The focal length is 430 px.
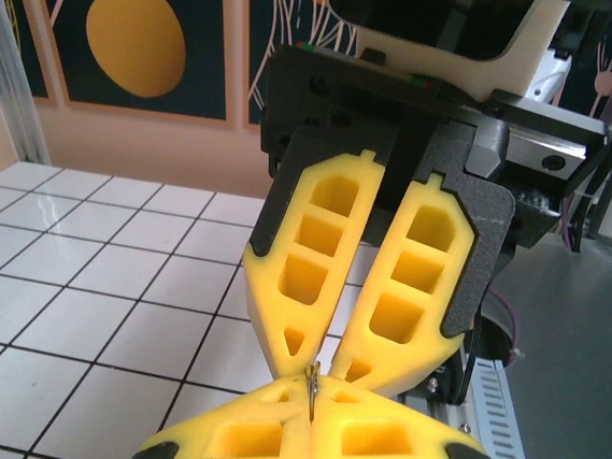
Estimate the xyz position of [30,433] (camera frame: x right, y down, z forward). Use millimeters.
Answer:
(-248, 184, 371)

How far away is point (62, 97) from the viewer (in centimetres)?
79.6

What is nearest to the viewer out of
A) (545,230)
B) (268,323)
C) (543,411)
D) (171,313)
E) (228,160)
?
(268,323)

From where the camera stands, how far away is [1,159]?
2.611 ft

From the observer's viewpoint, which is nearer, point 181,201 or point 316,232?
point 316,232

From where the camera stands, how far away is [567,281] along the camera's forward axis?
62.4 cm

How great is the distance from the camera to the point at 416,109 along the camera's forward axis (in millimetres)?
119

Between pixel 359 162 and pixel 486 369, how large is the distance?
1.464ft

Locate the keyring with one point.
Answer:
(311, 383)

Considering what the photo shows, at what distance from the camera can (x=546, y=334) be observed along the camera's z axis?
528mm

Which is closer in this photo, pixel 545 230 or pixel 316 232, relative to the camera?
pixel 316 232

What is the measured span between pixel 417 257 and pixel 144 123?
31.17 inches

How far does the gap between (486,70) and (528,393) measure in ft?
1.440

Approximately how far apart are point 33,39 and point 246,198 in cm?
46.9

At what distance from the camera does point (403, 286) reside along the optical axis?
102 mm

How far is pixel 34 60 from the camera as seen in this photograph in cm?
77.0

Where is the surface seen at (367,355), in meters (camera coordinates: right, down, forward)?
(0.014, 0.029, 0.097)

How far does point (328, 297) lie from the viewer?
0.102 metres
